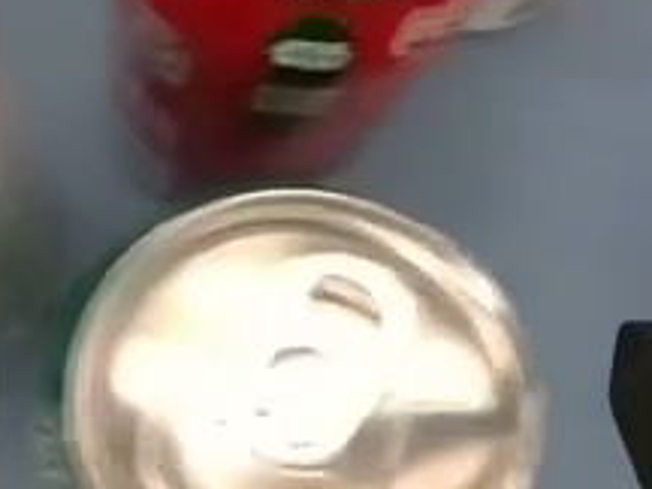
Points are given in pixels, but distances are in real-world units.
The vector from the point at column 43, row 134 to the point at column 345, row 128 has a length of 4 inches.
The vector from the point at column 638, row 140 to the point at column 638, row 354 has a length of 7 inches.
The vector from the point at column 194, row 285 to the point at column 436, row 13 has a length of 2 inches.
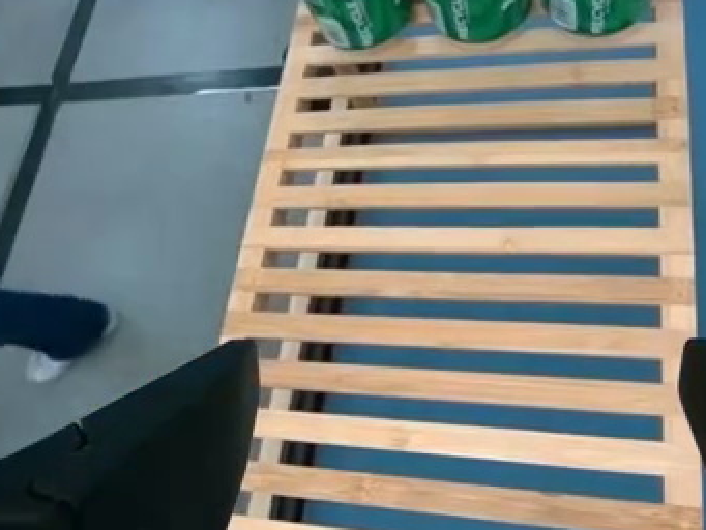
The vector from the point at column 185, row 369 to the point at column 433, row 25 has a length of 15 inches.
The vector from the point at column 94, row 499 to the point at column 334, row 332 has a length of 12 inches.
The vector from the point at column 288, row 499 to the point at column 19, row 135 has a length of 73 inches.
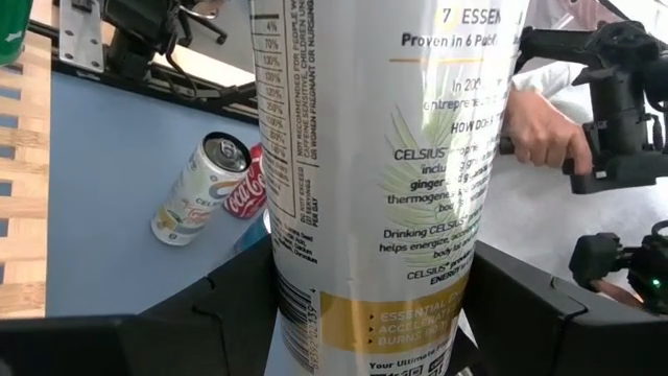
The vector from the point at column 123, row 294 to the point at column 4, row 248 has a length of 8 inches.
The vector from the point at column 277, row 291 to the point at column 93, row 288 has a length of 14 inches.
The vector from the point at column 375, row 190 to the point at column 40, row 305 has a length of 8 inches.
